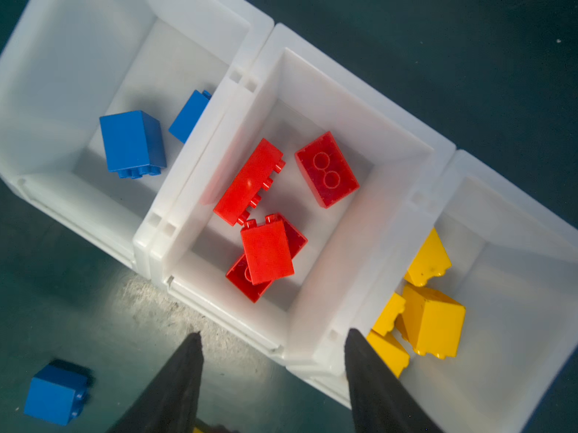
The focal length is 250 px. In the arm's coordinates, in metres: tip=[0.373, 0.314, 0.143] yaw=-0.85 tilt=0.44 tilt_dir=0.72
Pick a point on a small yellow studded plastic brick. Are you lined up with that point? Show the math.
Small yellow studded plastic brick: pixel (385, 327)
Going straight down, the gripper lands at: (264, 277)
Offset right in the picture: about 0.093 m
Offset up in the picture: about -0.040 m
Picture right, in the arm's axes = (cos(yaw), sin(yaw)) = (cos(-0.85), sin(-0.85)) = (0.660, -0.751)
Picture up, in the arm's axes = (-sin(yaw), cos(yaw)) = (0.751, 0.660)
Move = offset right * picture right + offset up * picture up = 0.093 * (0.660, -0.751) + (-0.040) * (0.751, 0.660) = (0.031, -0.096) m
New position = tip + move = (0.373, 0.314) + (0.031, -0.096) = (0.404, 0.218) m
Distance to move = sqrt(0.031^2 + (-0.096)^2) = 0.101 m
Lined up (within 0.02 m)? 0.101 >= 0.02, so no
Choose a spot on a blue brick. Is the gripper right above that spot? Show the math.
Blue brick: pixel (132, 138)
Going straight down, the gripper lands at: (264, 277)
Offset right in the picture: about -0.096 m
Offset up in the picture: about 0.095 m
Picture right, in the arm's axes = (cos(yaw), sin(yaw)) = (cos(-0.85), sin(-0.85)) = (0.660, -0.751)
Picture up, in the arm's axes = (-sin(yaw), cos(yaw)) = (0.751, 0.660)
Move = offset right * picture right + offset up * picture up = -0.096 * (0.660, -0.751) + 0.095 * (0.751, 0.660) = (0.008, 0.135) m
New position = tip + move = (0.373, 0.314) + (0.008, 0.135) = (0.381, 0.449) m
Distance to move = sqrt(0.008^2 + 0.135^2) = 0.135 m
Lined up (within 0.02 m)? 0.135 >= 0.02, so no
